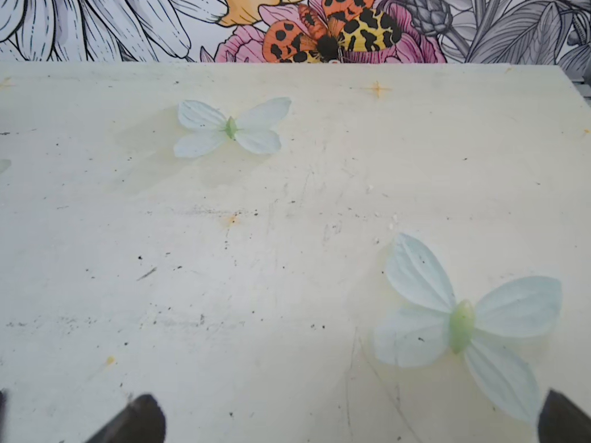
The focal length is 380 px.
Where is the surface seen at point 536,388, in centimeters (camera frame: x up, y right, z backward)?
(-7.7, 11.9, -17.9)

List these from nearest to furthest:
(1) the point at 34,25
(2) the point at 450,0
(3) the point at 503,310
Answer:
1. (3) the point at 503,310
2. (2) the point at 450,0
3. (1) the point at 34,25

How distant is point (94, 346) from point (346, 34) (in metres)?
0.35

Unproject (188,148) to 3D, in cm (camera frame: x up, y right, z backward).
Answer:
(5.7, -8.5, -32.9)

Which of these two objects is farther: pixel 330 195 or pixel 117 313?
pixel 330 195

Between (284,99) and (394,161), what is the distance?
13.0 cm

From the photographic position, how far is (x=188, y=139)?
1.098 ft

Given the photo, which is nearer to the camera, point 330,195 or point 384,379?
point 384,379

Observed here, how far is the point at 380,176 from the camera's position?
28.3 centimetres

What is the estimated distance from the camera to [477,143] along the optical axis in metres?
0.30

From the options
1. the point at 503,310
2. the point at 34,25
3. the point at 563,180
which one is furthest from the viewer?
the point at 34,25

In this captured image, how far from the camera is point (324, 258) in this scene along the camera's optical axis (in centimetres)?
24.2

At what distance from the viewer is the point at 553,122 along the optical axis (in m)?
0.30

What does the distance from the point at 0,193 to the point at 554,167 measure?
1.373 ft

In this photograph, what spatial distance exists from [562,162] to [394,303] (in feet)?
0.61

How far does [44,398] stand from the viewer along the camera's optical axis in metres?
0.21

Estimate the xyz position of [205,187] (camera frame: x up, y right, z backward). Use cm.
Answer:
(2.5, -6.4, -29.6)

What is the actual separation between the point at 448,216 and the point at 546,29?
0.899 ft

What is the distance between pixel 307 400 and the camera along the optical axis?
0.19 meters

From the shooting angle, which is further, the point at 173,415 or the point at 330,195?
the point at 330,195

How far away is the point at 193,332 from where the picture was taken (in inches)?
8.76

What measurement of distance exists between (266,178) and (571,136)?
0.842 ft

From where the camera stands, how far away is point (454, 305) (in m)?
0.21
